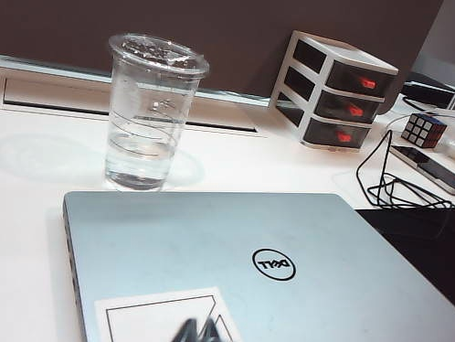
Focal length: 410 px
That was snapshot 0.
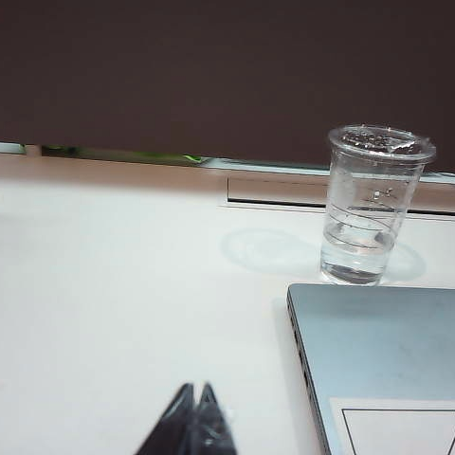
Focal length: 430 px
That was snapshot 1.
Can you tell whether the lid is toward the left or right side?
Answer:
right
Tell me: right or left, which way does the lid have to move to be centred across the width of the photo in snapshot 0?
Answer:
right
